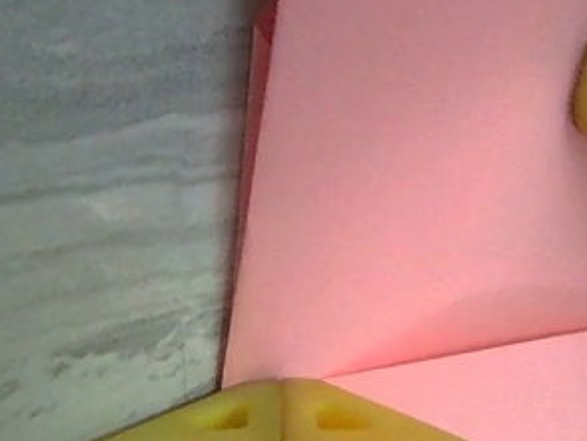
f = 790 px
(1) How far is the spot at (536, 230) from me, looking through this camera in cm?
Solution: 12.0
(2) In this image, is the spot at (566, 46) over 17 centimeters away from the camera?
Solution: No
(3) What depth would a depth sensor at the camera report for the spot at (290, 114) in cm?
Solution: 8.2
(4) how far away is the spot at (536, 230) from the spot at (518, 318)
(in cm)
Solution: 1.4
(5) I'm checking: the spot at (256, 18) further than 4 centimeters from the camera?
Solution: Yes
